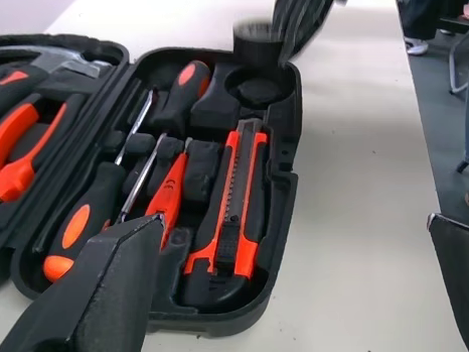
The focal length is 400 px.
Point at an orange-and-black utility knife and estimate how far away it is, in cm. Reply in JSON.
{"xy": [219, 266], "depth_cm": 21.5}
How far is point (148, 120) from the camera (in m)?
0.296
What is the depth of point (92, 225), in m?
0.224
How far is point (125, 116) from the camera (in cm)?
29.3
